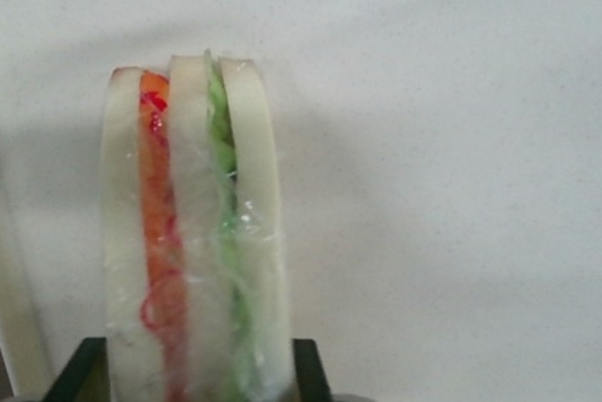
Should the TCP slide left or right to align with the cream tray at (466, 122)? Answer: In the photo, the cream tray at (466, 122) is found to the right of the gripper.
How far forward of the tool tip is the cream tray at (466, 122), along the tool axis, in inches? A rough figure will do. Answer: The fingertips would come level with the cream tray at (466, 122) after a forward move of 1 inch.
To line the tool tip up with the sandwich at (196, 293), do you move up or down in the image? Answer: Pointing the TCP at the sandwich at (196, 293) means moving it in the image up.
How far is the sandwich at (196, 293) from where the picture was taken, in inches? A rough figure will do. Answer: The range from the camera to the sandwich at (196, 293) is 5 inches.
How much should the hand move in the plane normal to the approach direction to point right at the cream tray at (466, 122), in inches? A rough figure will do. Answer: The sideways and vertical offset from the gripper's axis to the cream tray at (466, 122) is 3 inches right and 3 inches up.
